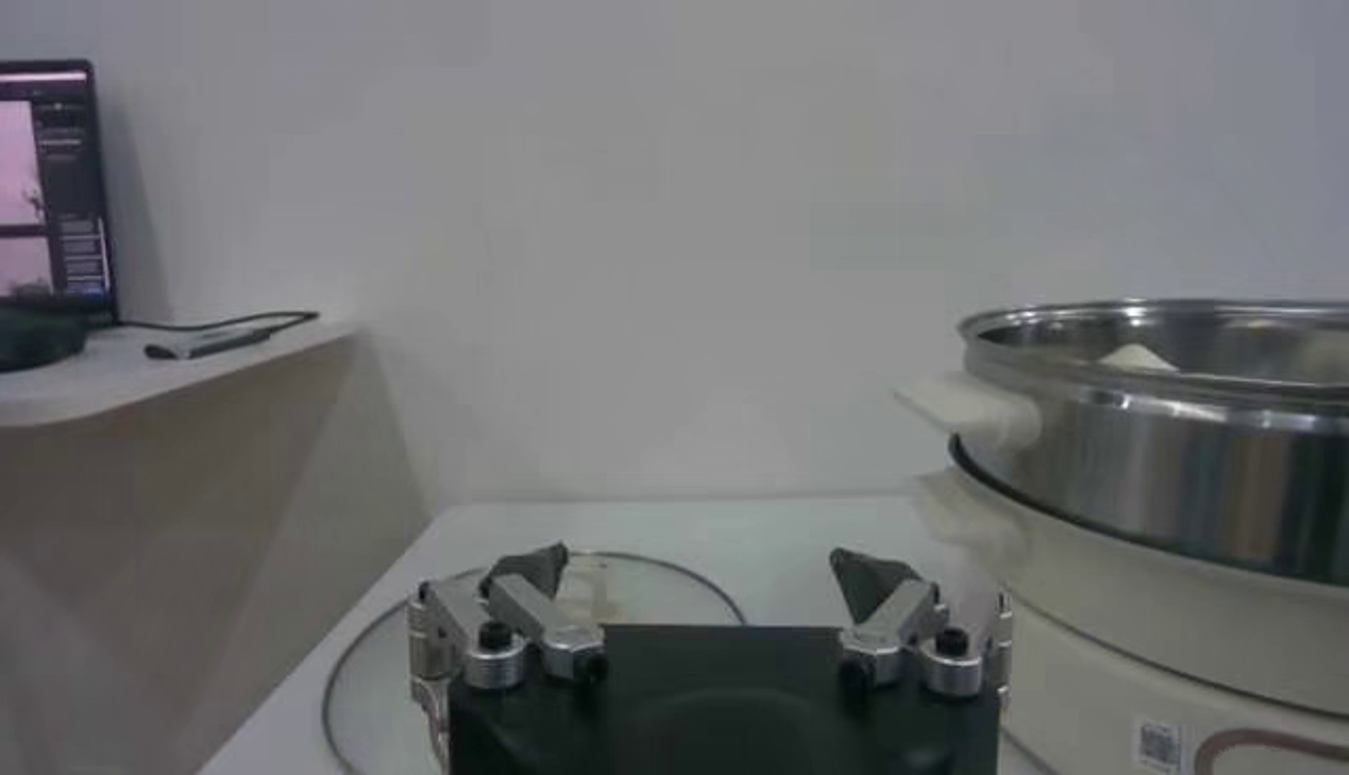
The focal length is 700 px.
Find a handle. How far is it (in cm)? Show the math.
Location: (972, 409)
Opposite edges: (908, 385), (1038, 436)
Span in the image = √((1038 − 908)² + (436 − 385)²) = 140 px
Actual span ≈ 7.2 cm
Depth = focal length × actual span / span in the image = 700 × 7.2 / 140 = 36.0 cm
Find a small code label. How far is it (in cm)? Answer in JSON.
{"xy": [1154, 733], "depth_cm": 28.9}
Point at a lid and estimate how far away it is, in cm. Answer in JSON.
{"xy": [386, 744], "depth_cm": 39.6}
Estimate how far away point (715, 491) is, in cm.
73.9
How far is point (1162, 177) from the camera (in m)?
0.652
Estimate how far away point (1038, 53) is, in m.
0.636
